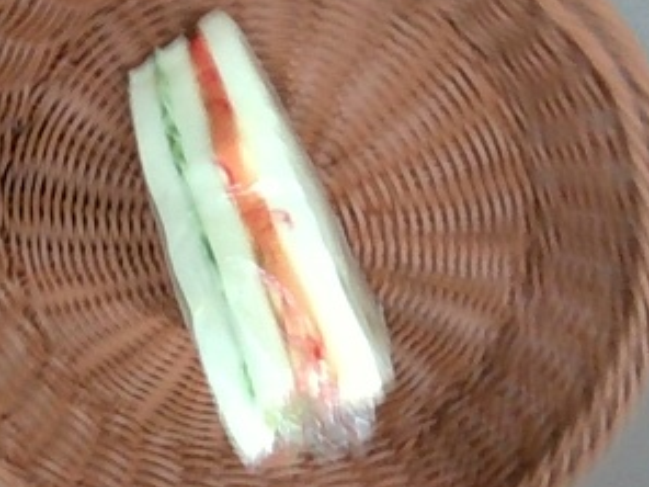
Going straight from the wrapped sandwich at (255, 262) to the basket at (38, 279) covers 5.5in.
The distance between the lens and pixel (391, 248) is 14.0in.
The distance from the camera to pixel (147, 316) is 14.4in.
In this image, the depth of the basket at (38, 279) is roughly 14.2in.
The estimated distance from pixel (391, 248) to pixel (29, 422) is 6.7in.
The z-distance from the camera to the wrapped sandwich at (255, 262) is 10.5in.
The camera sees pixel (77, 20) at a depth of 12.5in.
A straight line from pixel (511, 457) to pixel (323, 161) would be 5.6in long.
